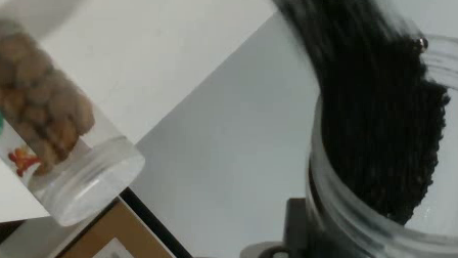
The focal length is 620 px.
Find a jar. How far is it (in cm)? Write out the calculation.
Pixel: (65, 152)
Endpoints: (0, 156), (75, 85)
Span in pixels = √((75 − 0)² + (156 − 85)²) = 103 px
Physical span ≈ 6.1 cm
Distance = focal length × physical span / span in pixels = 620 × 6.1 / 103 = 36.7 cm
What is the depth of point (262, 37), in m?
1.07
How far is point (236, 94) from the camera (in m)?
1.09
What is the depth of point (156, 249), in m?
1.32
